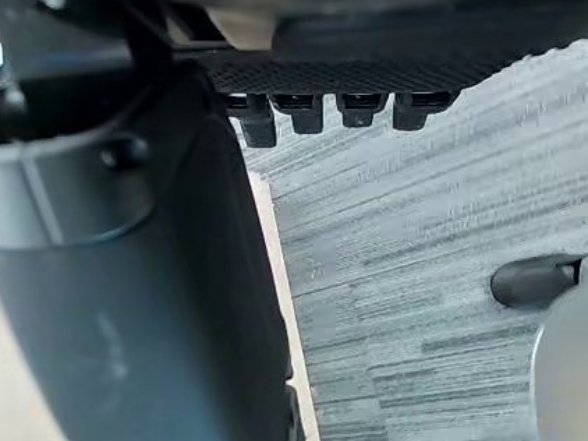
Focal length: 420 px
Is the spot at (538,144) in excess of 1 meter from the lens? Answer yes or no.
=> No.
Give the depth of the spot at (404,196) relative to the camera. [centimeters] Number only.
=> 65.8
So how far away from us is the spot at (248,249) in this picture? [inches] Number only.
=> 2.6
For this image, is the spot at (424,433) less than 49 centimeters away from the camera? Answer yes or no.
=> No.
